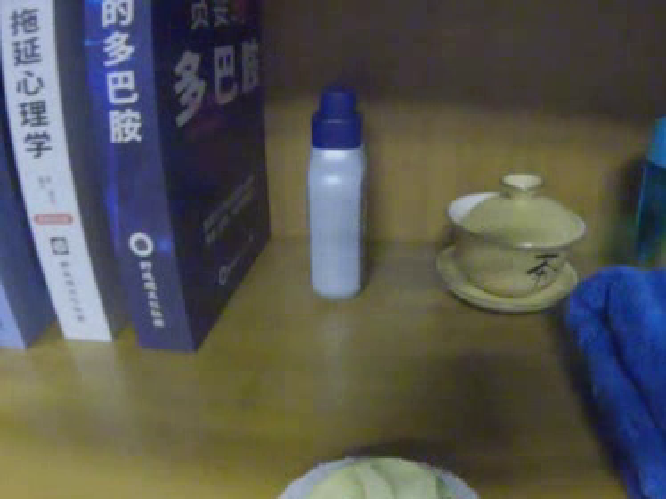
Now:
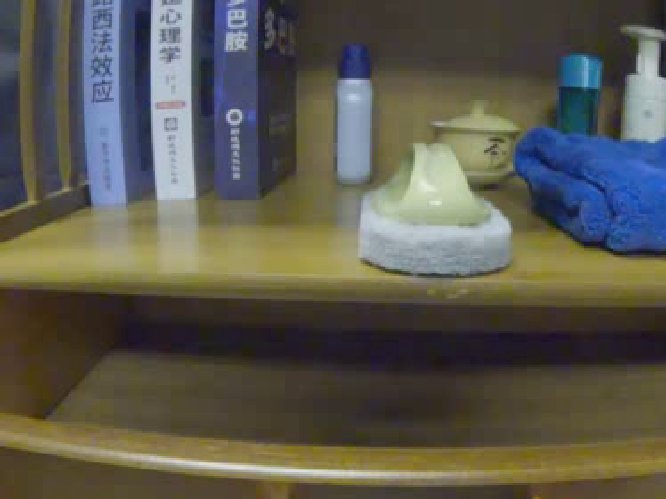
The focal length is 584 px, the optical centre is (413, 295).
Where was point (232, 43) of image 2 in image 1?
[120, 129]
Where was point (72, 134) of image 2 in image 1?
out of view
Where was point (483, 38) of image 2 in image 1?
[537, 59]
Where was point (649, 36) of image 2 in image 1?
out of view
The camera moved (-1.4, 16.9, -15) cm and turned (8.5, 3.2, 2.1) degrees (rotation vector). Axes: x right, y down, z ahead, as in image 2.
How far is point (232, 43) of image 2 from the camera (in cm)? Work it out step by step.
Match in image 1: (120, 129)
Lens distortion: too large to triangulate
Depth ≈ 38.4 cm
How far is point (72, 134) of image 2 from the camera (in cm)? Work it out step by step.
Match in image 1: out of view, so can't triangulate
Depth ≈ 37.5 cm
